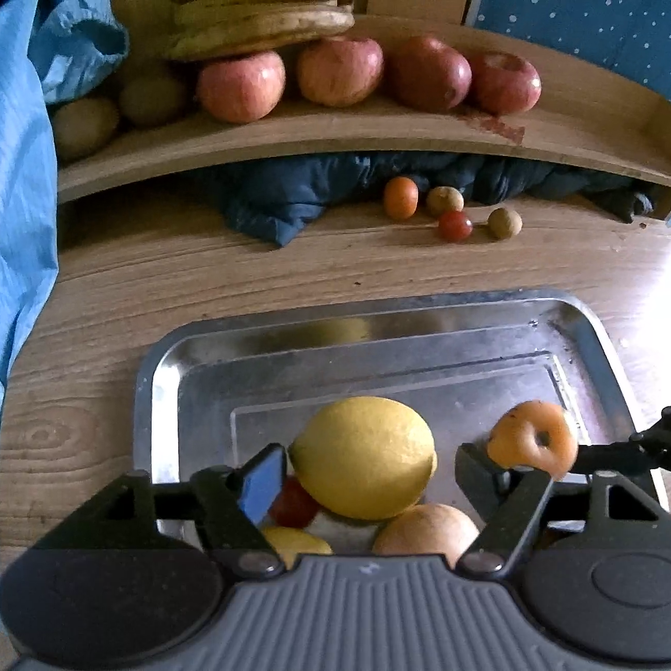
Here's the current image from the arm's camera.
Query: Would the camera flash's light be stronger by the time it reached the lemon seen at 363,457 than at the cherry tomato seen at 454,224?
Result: yes
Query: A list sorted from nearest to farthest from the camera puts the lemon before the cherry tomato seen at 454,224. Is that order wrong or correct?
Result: correct
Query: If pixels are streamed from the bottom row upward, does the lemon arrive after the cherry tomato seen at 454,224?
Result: no
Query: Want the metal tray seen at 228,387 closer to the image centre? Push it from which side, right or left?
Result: left
